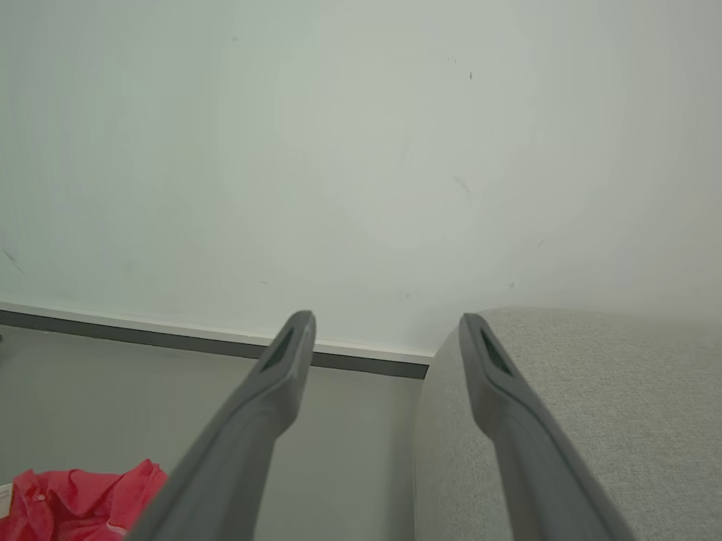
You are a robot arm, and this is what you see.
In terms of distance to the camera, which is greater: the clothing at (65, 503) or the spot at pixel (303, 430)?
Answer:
spot at pixel (303, 430)
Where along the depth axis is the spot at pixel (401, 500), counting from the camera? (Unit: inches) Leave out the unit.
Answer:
21.5
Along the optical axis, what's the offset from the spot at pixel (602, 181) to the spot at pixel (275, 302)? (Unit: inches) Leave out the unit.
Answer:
7.2
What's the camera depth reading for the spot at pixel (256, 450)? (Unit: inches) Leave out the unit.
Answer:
2.8
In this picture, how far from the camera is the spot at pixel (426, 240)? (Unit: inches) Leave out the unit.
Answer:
26.2
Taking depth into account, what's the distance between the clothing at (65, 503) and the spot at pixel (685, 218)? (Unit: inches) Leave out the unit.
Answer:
38.0
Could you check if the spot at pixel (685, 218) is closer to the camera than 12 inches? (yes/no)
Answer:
No
